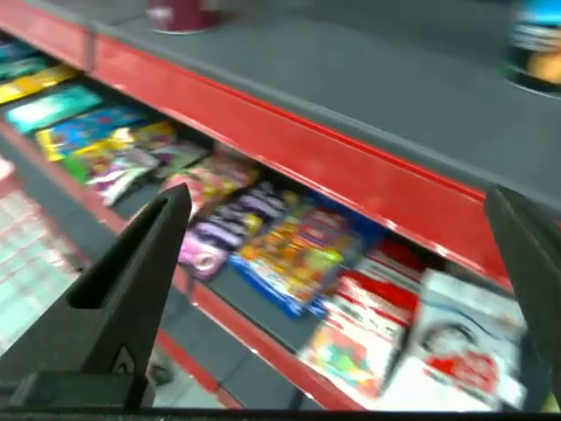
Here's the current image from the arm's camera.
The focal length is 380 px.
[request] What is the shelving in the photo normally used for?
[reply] It is normally used for storing and displaying goods.
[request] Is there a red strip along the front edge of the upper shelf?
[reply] Yes, the front edge of the upper shelf has a red strip.
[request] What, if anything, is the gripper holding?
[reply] Nothing.
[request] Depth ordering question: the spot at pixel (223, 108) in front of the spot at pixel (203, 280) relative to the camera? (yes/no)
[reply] Yes.
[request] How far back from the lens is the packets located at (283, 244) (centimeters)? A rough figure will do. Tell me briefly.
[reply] Depth: 67 centimetres.
